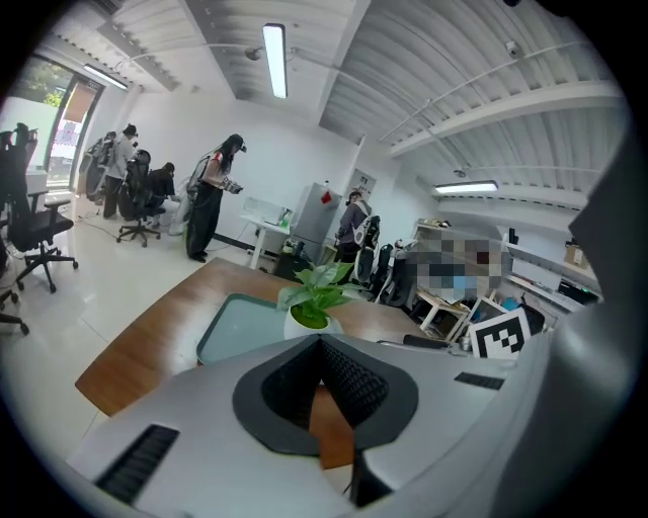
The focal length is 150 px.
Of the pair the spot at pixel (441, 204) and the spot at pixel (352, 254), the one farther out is the spot at pixel (441, 204).
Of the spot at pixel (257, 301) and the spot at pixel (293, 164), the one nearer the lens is the spot at pixel (257, 301).
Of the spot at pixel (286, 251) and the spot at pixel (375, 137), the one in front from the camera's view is the spot at pixel (286, 251).
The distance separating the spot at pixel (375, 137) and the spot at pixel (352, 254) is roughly 8.0 feet.
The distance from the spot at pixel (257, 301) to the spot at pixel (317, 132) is 10.5 feet.
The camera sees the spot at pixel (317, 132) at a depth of 8.0 feet.
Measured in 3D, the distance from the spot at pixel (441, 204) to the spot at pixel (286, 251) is 13.6 feet.
